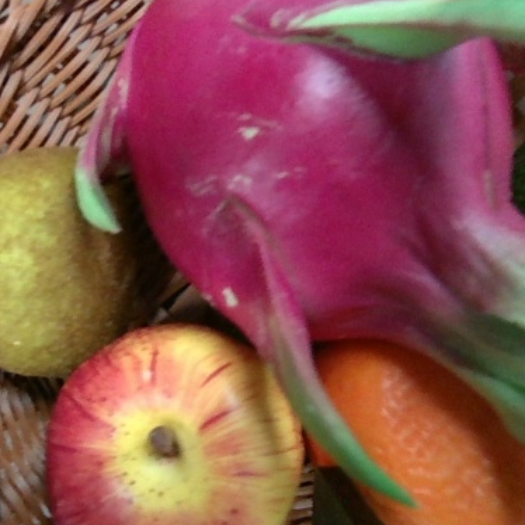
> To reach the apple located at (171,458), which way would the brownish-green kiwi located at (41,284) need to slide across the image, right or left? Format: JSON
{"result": "right"}
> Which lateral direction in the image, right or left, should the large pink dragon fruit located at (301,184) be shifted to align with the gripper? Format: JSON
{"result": "left"}
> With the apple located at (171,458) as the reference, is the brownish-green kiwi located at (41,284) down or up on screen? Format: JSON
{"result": "up"}
